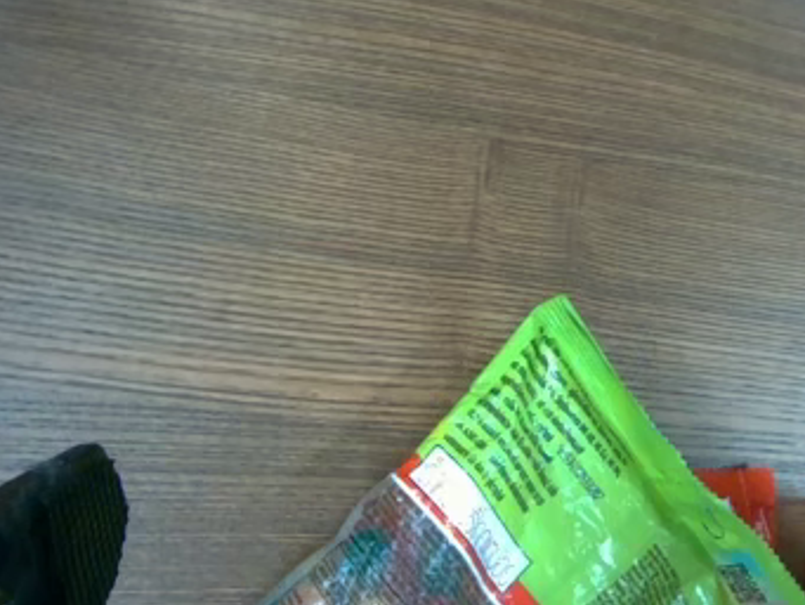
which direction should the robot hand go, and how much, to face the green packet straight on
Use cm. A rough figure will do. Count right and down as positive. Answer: 1, 11
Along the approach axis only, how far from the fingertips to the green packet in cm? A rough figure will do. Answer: 9
